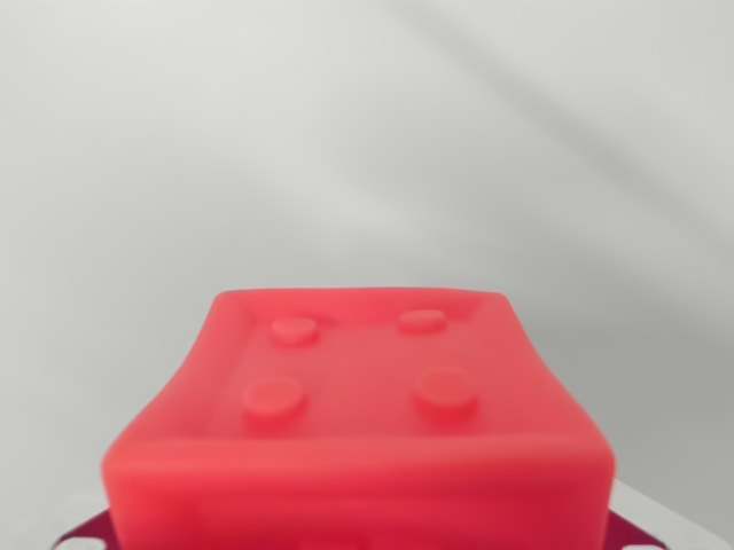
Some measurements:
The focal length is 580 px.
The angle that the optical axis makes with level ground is 74°.
